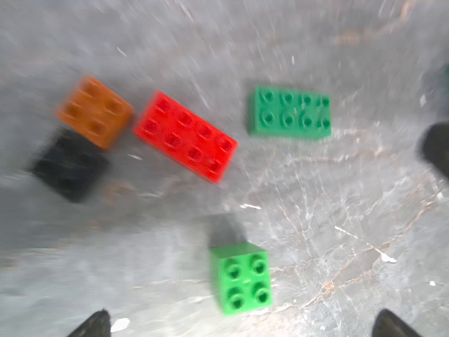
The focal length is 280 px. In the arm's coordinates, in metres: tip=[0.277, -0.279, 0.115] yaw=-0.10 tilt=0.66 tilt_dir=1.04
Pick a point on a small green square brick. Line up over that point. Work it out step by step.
Small green square brick: at (240, 277)
Going straight down, the gripper lands at: (192, 260)
Error right in the picture ≈ 0.023 m
Error up in the picture ≈ -0.004 m
Picture right, in the arm's axes = (cos(yaw), sin(yaw)) = (cos(-0.10), sin(-0.10)) = (0.995, -0.100)
Picture up, in the arm's axes = (-sin(yaw), cos(yaw)) = (0.100, 0.995)
Move = error right * picture right + error up * picture up = 0.023 * (0.995, -0.100) + (-0.004) * (0.100, 0.995) = (0.022, -0.006) m
Goal = tip + move = (0.277, -0.279) + (0.022, -0.006) = (0.299, -0.285) m
Distance to move = sqrt(0.022^2 + (-0.006)^2) = 0.023 m
Lined up before the move (within 0.02 m)? 0.023 >= 0.02, so no
